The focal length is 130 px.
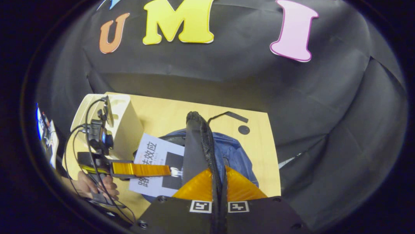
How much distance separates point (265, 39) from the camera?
33.2cm

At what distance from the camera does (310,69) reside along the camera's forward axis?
34.9 cm

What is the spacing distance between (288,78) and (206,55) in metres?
0.347

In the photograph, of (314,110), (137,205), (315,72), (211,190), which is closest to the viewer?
(211,190)

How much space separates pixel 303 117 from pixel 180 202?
675 millimetres

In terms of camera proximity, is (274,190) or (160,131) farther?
(160,131)

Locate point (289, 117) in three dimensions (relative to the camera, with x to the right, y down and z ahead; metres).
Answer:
(0.419, 0.000, 0.557)

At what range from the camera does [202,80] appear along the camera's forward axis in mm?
540

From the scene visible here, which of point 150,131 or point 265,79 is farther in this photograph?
point 150,131

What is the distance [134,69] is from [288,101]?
0.810 metres

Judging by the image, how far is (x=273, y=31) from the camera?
0.299 meters

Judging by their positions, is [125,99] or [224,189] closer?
[224,189]

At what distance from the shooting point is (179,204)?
65 millimetres

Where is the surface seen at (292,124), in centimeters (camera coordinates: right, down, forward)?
(44.8, 3.7, 57.1)

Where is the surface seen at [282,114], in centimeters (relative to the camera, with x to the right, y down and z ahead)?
(38.0, -1.7, 56.8)

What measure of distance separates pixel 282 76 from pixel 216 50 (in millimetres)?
284

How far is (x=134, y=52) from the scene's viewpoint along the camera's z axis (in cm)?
50.9

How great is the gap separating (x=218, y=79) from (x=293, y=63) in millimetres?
324

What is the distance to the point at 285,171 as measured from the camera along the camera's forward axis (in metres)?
0.833

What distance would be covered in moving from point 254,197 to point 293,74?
518 millimetres

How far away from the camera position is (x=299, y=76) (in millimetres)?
395

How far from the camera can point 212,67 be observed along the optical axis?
48.4 cm

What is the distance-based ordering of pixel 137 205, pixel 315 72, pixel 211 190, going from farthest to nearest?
pixel 315 72, pixel 137 205, pixel 211 190
